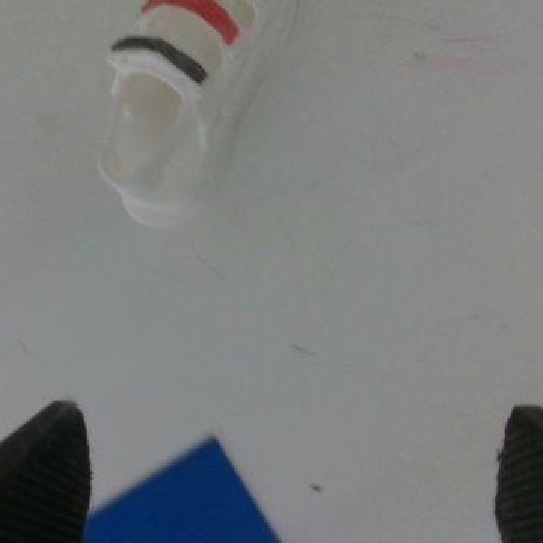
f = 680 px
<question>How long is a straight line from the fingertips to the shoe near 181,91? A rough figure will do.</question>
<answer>Around 7 inches to the shoe near 181,91.</answer>
